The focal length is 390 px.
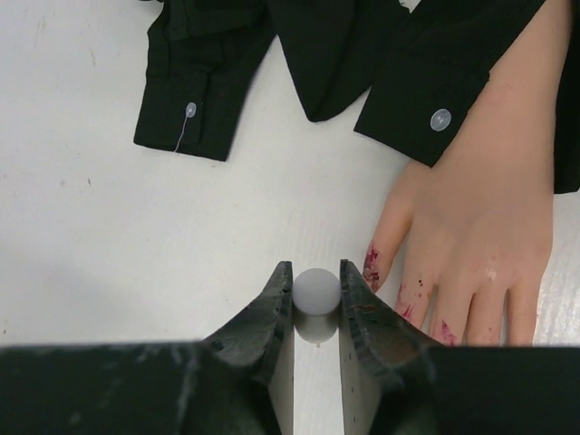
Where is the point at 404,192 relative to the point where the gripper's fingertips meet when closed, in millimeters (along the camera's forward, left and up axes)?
(63, -52, 33)

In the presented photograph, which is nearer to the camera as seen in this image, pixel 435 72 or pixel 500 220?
pixel 500 220

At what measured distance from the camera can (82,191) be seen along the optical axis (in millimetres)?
364

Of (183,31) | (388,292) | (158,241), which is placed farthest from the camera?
(158,241)

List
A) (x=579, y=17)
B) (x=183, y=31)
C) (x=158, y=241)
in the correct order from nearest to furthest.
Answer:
(x=579, y=17) < (x=183, y=31) < (x=158, y=241)

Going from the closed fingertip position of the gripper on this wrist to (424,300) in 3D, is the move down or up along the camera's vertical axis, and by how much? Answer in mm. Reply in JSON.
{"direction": "down", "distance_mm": 24}

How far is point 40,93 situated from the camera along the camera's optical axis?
1.328 ft

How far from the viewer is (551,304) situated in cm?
19.5

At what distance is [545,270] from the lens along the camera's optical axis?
0.197m

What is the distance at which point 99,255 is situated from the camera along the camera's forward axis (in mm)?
347

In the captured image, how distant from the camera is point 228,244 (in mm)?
289

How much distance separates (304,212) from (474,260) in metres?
0.116

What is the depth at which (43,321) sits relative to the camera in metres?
0.370

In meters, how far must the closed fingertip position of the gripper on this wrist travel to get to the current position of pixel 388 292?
0.099

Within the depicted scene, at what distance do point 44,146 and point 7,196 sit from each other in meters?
0.068

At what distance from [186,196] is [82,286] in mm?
132

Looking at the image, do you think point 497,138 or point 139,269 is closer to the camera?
point 497,138

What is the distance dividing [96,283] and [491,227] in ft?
1.026

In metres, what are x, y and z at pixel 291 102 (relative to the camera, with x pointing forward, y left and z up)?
(0.277, -0.001, 0.081)

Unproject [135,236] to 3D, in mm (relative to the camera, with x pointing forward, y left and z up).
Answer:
(331, 125, -15)

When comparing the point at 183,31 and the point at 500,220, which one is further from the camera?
the point at 183,31

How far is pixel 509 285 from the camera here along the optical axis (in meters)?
0.183

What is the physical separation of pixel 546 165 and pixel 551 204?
0.76 inches

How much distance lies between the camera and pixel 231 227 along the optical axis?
0.949ft

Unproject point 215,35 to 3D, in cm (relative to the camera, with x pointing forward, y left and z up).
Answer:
(29.7, 5.5, 13.5)

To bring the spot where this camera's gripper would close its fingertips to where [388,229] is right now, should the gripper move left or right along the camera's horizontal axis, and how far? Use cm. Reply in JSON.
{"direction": "right", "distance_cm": 4.4}

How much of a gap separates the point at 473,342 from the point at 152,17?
35.1 cm
